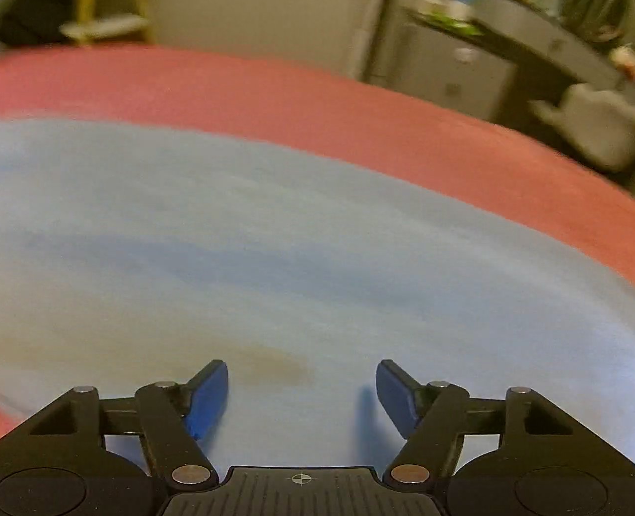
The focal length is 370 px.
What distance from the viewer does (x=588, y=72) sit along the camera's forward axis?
3.362 feet

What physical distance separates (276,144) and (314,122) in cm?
8.0

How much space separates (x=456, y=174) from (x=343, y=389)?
292 mm

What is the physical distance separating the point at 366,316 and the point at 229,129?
214 millimetres

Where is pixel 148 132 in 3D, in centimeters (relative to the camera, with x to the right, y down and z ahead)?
(-14.7, -11.2, 29.2)

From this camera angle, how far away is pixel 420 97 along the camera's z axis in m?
1.25

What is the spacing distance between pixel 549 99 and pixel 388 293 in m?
1.45

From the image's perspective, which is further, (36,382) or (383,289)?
(383,289)

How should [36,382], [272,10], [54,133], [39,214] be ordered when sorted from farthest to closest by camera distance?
1. [272,10]
2. [54,133]
3. [39,214]
4. [36,382]

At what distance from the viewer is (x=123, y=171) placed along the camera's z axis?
255 mm

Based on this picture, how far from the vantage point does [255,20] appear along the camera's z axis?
4.792 ft

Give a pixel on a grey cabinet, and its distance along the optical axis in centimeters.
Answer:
(458, 73), 115.7 centimeters

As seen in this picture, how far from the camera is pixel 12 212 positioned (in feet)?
0.68

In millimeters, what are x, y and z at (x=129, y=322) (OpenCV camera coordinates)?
(-102, 34, 182)

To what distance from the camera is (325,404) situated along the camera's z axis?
17.8cm

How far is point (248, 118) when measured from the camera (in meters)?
0.34

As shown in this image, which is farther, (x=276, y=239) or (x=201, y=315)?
(x=276, y=239)

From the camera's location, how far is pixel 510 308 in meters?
0.25
